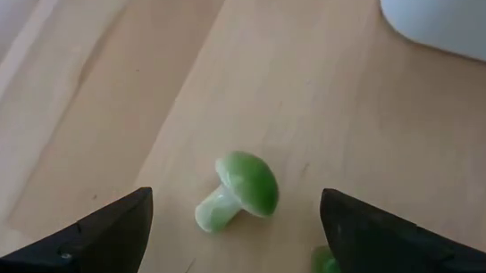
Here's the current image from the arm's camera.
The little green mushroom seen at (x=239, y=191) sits 11 centimetres from the camera.
